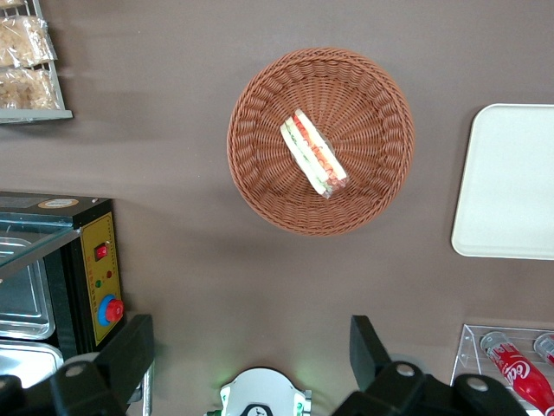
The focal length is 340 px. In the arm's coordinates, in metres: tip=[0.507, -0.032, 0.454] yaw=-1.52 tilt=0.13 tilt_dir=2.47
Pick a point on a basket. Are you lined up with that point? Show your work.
Basket: pixel (259, 173)
Spot straight below the gripper: (293, 175)
Error right in the picture ≈ -0.060 m
Error up in the picture ≈ 0.003 m
Picture right, in the arm's axes = (cos(yaw), sin(yaw)) = (cos(-1.52), sin(-1.52)) = (0.051, -0.999)
Picture up, in the arm's axes = (-sin(yaw), cos(yaw)) = (0.999, 0.051)
Move = error right · picture right + error up · picture up = -0.060 · (0.051, -0.999) + 0.003 · (0.999, 0.051) = (0.000, 0.060) m
New position = tip + move = (0.507, -0.032) + (0.000, 0.060) = (0.507, 0.028) m
Distance to move = √(0.000² + 0.060²) = 0.060 m
Lined up (within 0.02 m)? 0.060 ≥ 0.02, so no
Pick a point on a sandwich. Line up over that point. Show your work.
Sandwich: pixel (313, 153)
Spot straight below the gripper: (293, 175)
Error right in the picture ≈ 0.033 m
Error up in the picture ≈ 0.046 m
Picture right, in the arm's axes = (cos(yaw), sin(yaw)) = (cos(-1.52), sin(-1.52)) = (0.051, -0.999)
Picture up, in the arm's axes = (-sin(yaw), cos(yaw)) = (0.999, 0.051)
Move = error right · picture right + error up · picture up = 0.033 · (0.051, -0.999) + 0.046 · (0.999, 0.051) = (0.048, -0.031) m
New position = tip + move = (0.507, -0.032) + (0.048, -0.031) = (0.555, -0.063) m
Distance to move = √(0.048² + (-0.031)²) = 0.057 m
Lined up before the move (within 0.02 m)? 0.057 ≥ 0.02, so no
